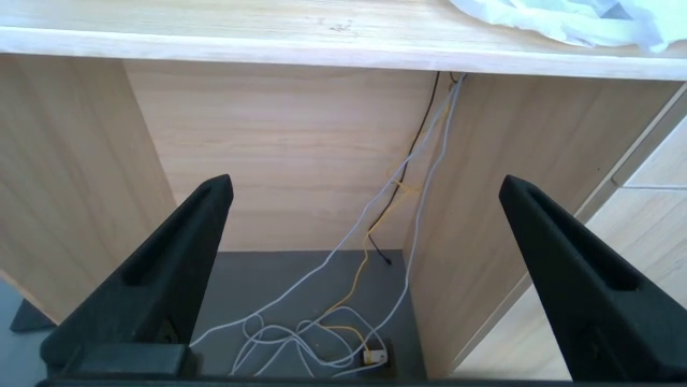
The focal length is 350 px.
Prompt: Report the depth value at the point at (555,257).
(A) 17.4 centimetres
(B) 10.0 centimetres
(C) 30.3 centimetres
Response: B

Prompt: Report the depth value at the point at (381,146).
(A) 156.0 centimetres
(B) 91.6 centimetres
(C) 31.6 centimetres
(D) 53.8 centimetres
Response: B

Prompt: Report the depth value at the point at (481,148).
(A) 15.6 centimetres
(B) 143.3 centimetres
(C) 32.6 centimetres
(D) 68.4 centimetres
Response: D

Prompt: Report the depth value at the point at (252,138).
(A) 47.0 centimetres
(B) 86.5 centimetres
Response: B

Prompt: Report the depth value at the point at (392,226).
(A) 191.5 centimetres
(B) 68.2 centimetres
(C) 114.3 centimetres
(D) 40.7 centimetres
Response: C

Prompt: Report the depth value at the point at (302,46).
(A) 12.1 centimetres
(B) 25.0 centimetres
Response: B

